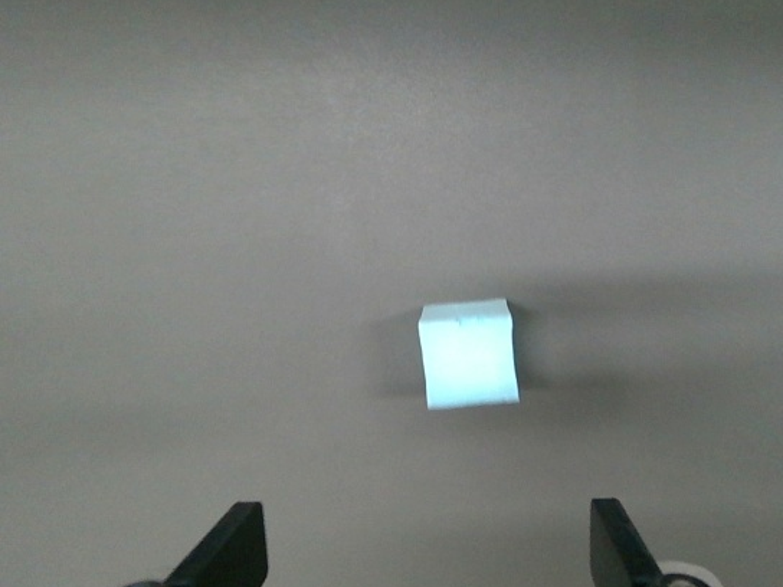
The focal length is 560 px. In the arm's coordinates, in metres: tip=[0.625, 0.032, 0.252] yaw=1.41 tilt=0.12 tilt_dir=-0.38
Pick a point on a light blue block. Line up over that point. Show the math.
Light blue block: pixel (465, 337)
Where the gripper would land: (456, 358)
Error right in the image ≈ 0.007 m
Error up in the image ≈ 0.014 m
Image right, in the arm's axes = (cos(yaw), sin(yaw)) = (cos(1.41), sin(1.41)) = (0.160, 0.987)
Image up, in the arm's axes = (-sin(yaw), cos(yaw)) = (-0.987, 0.160)
Move = error right × image right + error up × image up = 0.007 × (0.160, 0.987) + 0.014 × (-0.987, 0.160) = (-0.013, 0.009) m
Target = tip + move = (0.625, 0.032) + (-0.013, 0.009) = (0.612, 0.041) m
Distance to move = √((-0.013)² + 0.009²) = 0.016 m
Lined up before the move (within 0.02 m)? 0.016 < 0.02, so yes
